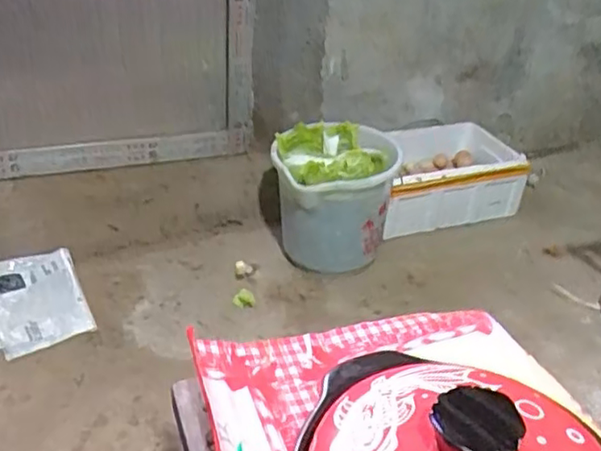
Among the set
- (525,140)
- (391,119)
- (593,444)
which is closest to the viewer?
(593,444)

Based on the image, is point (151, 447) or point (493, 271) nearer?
point (151, 447)

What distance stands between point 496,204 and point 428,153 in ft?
0.707

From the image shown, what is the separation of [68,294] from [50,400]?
0.826 ft

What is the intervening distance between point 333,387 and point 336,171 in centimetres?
72.5

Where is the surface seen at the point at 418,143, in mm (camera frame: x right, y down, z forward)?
(304, -211, 1657)

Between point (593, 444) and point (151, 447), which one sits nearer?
point (593, 444)

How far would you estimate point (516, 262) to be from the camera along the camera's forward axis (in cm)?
145.7

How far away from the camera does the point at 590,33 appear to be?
1.966 m

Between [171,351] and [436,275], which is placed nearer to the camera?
[171,351]

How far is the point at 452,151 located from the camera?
1.678 metres

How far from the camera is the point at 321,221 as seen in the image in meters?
1.285

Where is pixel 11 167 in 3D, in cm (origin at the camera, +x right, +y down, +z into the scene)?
(-61.8, -12.3, 137.6)

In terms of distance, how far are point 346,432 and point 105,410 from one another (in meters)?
0.690

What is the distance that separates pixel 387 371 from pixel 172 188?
104.2cm

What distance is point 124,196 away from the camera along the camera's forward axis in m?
1.438

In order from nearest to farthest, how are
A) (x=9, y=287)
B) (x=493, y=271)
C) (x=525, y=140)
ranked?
1. (x=9, y=287)
2. (x=493, y=271)
3. (x=525, y=140)

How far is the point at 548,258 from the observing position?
1.496 meters

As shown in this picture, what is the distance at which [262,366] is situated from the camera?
2.306 ft

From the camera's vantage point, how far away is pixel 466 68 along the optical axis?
5.855 feet

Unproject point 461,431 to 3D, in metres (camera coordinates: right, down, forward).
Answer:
(0.108, 0.138, 0.432)

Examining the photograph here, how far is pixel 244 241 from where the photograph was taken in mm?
1497

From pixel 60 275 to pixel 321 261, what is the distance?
0.535m
